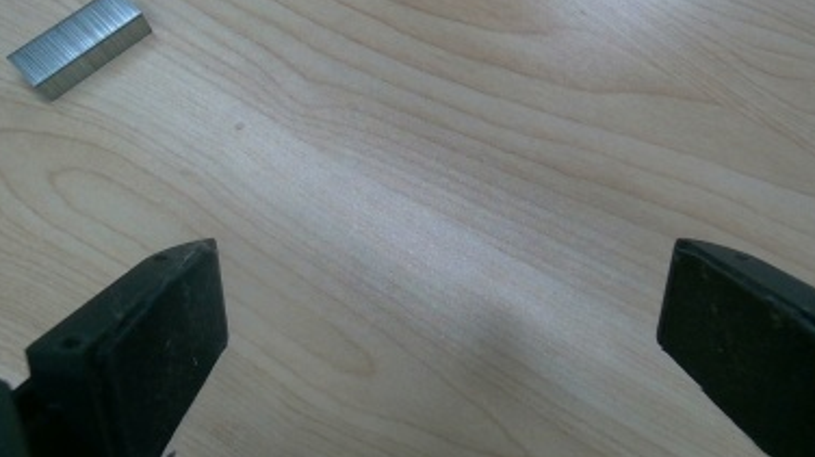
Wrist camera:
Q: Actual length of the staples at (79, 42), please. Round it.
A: Best guess, 0.04 m.
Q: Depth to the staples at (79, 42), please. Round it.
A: It's roughly 0.13 m from the lens.
